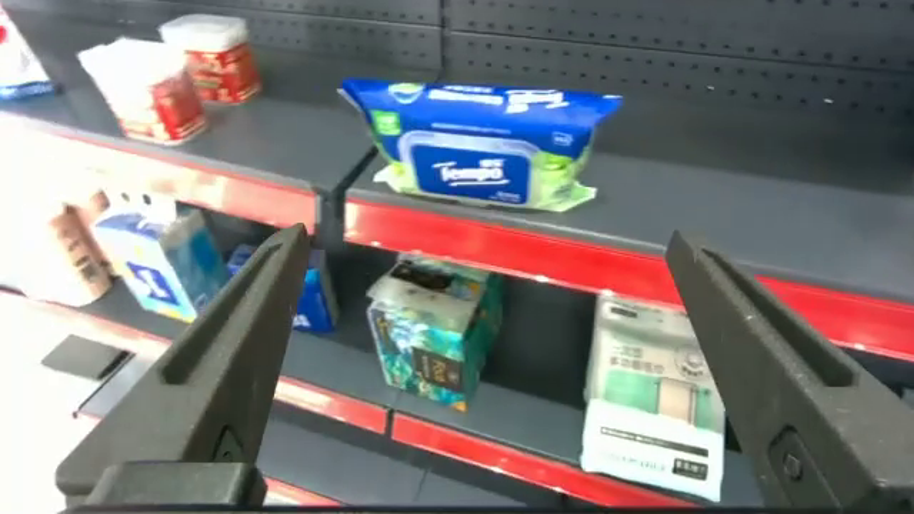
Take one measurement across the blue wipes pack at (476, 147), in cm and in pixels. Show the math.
True span ≈ 9.0 cm
Edge pixels: (472, 203), (481, 86)
Span in pixels = √((481 − 472)² + (203 − 86)²) = 117 px
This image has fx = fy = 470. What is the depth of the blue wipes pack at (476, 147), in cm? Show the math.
Distance from the camera = focal length × true span / span in pixels = 470 × 9.0 / 117 = 36.2 cm
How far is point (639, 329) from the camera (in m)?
0.639
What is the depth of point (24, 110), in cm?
49.3
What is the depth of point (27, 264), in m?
0.720
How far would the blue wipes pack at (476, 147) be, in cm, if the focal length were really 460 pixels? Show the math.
Distance from the camera = focal length × true span / span in pixels = 460 × 9.0 / 117 = 35.4 cm
